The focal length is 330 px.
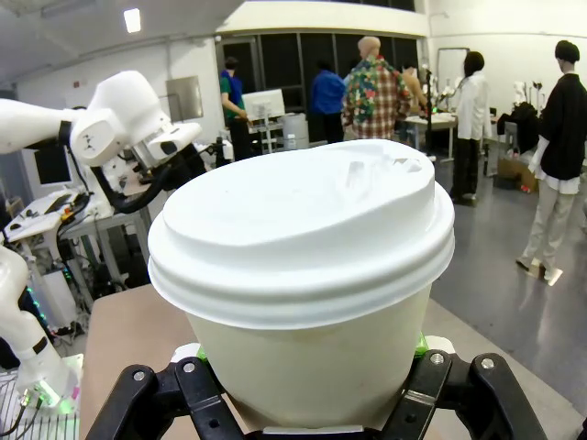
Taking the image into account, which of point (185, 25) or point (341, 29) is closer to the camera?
point (185, 25)

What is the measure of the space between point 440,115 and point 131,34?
4778mm

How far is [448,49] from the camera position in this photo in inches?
233.63

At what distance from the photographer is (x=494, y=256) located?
244.1 cm

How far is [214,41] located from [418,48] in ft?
14.89

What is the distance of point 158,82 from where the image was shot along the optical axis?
214.06 inches

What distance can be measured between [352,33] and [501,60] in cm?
308.4

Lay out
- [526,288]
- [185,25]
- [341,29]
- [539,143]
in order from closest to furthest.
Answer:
[539,143] < [526,288] < [185,25] < [341,29]

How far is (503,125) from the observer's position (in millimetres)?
3631

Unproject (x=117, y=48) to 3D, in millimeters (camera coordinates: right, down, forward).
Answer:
(-3167, -3242, 4865)

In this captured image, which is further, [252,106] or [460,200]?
[252,106]

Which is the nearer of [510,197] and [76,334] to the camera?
[76,334]

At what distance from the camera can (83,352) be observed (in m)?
1.86

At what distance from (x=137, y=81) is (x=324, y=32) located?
6756mm

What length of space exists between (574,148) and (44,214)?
3730 millimetres

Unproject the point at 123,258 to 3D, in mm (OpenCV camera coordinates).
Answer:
(-1420, 260, 2557)

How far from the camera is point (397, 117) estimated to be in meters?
2.50

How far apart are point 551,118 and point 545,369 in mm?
1522

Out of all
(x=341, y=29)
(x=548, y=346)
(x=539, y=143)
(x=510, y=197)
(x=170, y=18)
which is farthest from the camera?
(x=341, y=29)

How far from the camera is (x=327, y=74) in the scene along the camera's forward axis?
4.23 meters

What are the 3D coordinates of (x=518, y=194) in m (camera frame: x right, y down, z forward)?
(2.856, -0.408, 3.546)

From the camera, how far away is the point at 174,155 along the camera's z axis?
1.763ft

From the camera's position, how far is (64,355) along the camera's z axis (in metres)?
1.82
